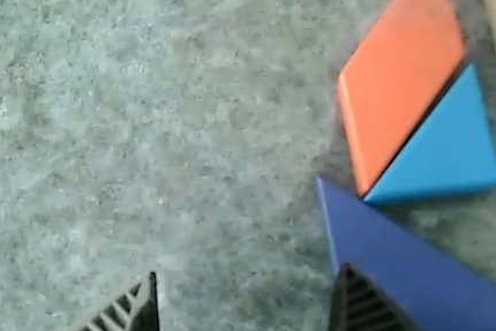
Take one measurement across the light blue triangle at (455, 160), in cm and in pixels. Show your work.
Real size ≈ 2.4 cm
Endpoints: (415, 130), (491, 187)
Apparent size = √((491 − 415)² + (187 − 130)²) = 95 px
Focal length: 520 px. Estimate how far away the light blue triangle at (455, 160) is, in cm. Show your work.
Depth = focal length × real size ÷ apparent size = 520 × 2.4 ÷ 95 = 13.1 cm
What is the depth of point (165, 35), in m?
0.174
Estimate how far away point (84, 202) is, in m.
0.168
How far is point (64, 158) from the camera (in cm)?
17.4
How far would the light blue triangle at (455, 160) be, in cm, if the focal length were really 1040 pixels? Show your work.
Depth = focal length × real size ÷ apparent size = 1040 × 2.4 ÷ 95 = 26.3 cm
